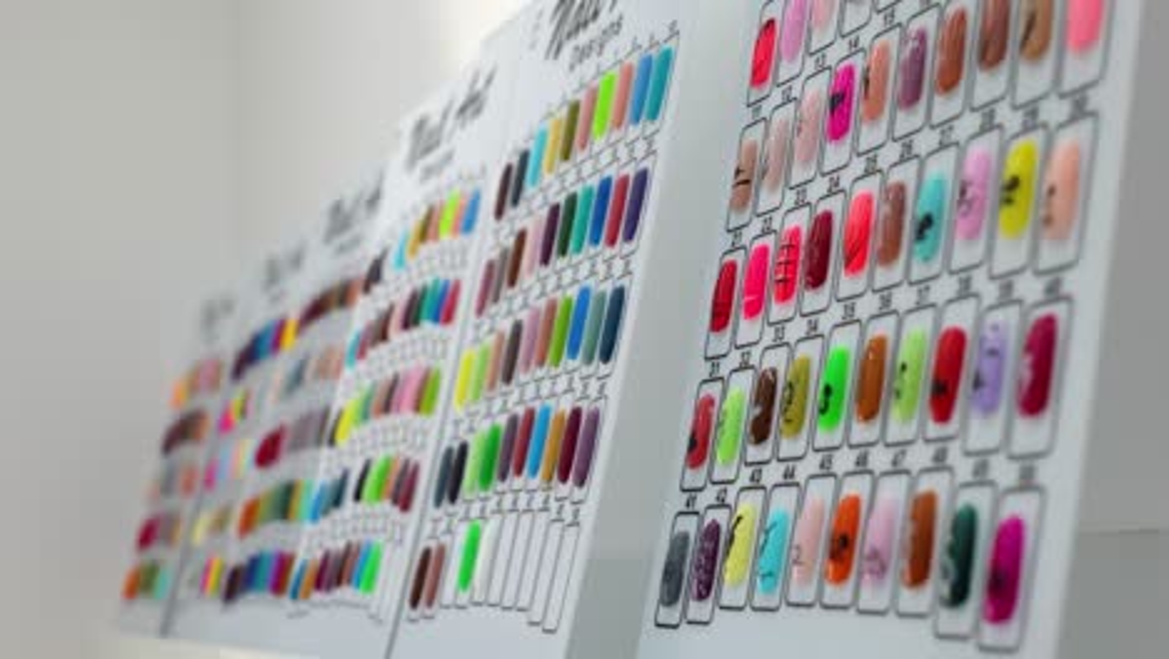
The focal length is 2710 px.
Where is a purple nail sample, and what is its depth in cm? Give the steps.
Location: (990, 370)
Endpoints: (982, 415), (995, 323)
Size in the image = sqrt((995 - 982)^2 + (415 - 323)^2) = 93 px
Real size: about 2.3 cm
Depth = focal length * real size / size in the image = 2710 * 2.3 / 93 = 67.0 cm
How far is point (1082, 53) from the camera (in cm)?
66.9
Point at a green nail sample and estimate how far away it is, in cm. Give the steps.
Location: (960, 557)
Endpoints: (952, 607), (967, 505)
Size in the image = sqrt((967 - 952)^2 + (607 - 505)^2) = 103 px
Real size: about 2.5 cm
Depth = focal length * real size / size in the image = 2710 * 2.5 / 103 = 65.8 cm
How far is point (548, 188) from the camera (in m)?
0.973
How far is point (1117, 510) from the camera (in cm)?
74.4
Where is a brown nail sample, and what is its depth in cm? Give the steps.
Location: (920, 540)
Endpoints: (912, 587), (930, 490)
Size in the image = sqrt((930 - 912)^2 + (587 - 490)^2) = 99 px
Real size: about 2.5 cm
Depth = focal length * real size / size in the image = 2710 * 2.5 / 99 = 68.4 cm
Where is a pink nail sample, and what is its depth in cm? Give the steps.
Location: (1005, 572)
Endpoints: (997, 622), (1015, 517)
Size in the image = sqrt((1015 - 997)^2 + (622 - 517)^2) = 107 px
Real size: about 2.5 cm
Depth = focal length * real size / size in the image = 2710 * 2.5 / 107 = 63.3 cm
